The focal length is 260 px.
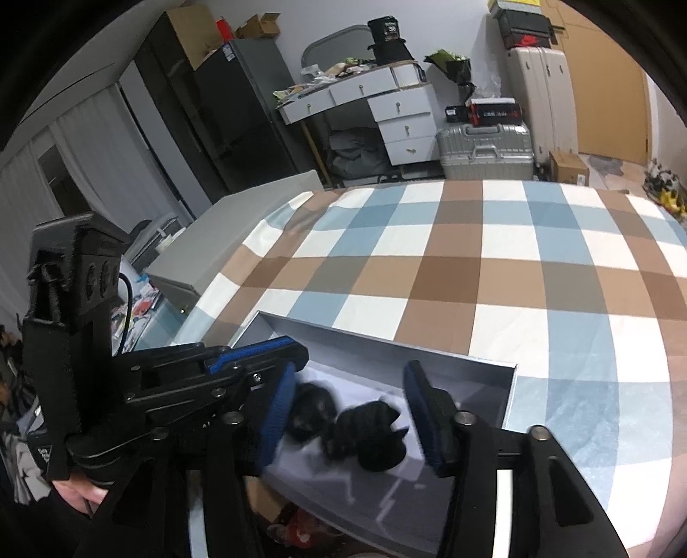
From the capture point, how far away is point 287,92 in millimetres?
1437

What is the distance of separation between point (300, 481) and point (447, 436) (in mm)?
136

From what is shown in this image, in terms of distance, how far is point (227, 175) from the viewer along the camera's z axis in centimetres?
207.0

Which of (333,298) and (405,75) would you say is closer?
(333,298)

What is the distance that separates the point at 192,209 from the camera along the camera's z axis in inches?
102.95

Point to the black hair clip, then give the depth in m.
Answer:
(365, 434), 0.125 m

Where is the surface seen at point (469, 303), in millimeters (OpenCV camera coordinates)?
(102, 5, 212)

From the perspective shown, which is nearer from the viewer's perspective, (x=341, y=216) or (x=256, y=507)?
(x=256, y=507)

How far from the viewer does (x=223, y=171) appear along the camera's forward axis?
204.7 centimetres

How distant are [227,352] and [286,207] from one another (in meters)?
0.370

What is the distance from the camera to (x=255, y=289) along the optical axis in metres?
0.349

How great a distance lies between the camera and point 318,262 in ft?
1.108

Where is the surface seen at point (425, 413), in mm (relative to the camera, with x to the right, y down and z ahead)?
(24, 37, 76)

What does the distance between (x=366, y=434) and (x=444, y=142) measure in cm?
130.6

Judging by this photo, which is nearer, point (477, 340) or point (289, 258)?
point (477, 340)

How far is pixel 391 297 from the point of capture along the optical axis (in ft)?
0.817

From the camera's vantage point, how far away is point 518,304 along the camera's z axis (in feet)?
0.625

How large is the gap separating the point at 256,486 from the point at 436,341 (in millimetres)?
183
